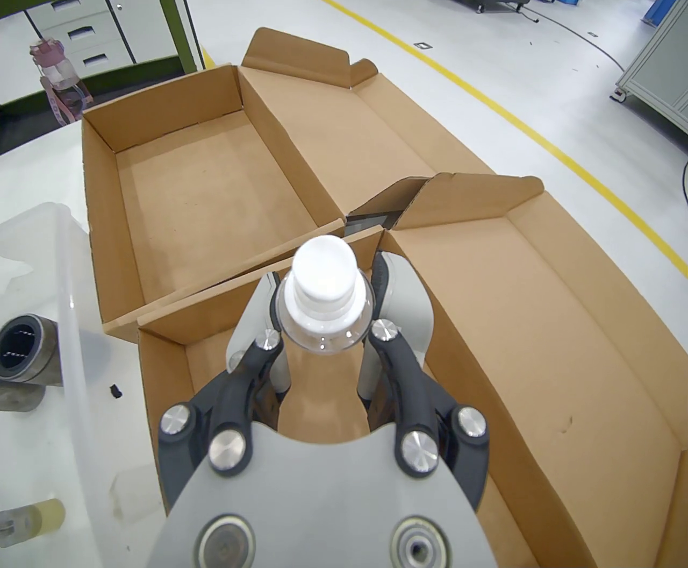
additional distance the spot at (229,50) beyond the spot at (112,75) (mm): 1032
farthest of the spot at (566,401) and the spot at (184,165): spot at (184,165)
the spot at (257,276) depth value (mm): 201
